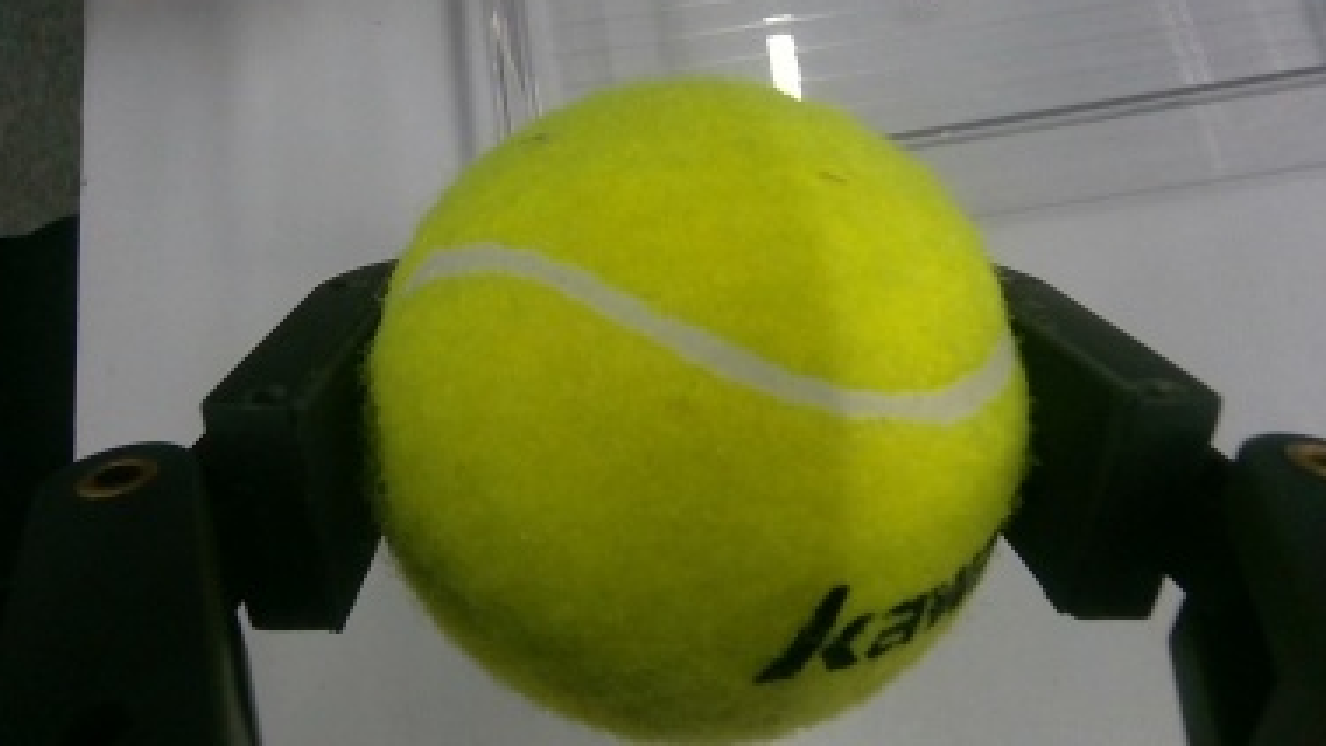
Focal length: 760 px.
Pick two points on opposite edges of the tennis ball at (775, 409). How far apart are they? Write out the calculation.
Real size ~ 6.6 cm
Edges: (372, 409), (1026, 409)
Size in pixels = 1026 - 372 = 654 px
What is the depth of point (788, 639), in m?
0.066
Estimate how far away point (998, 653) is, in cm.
19.6
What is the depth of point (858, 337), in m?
0.066
